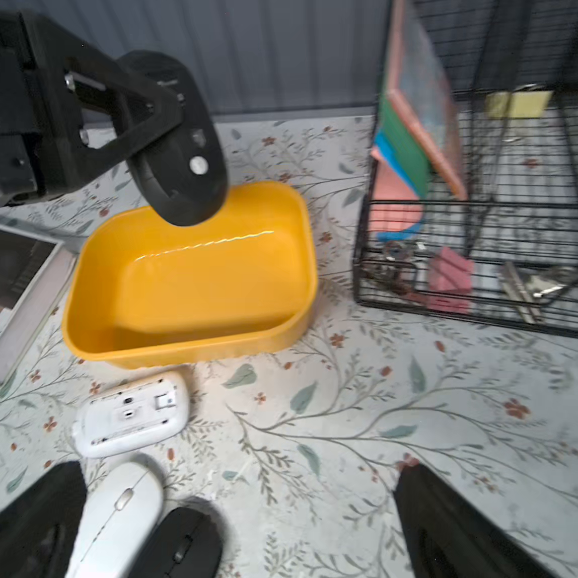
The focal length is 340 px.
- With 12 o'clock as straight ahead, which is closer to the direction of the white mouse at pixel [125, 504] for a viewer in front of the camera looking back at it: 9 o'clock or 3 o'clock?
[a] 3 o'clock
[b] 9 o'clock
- a
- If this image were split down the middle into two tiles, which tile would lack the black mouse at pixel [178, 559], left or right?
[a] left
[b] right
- b
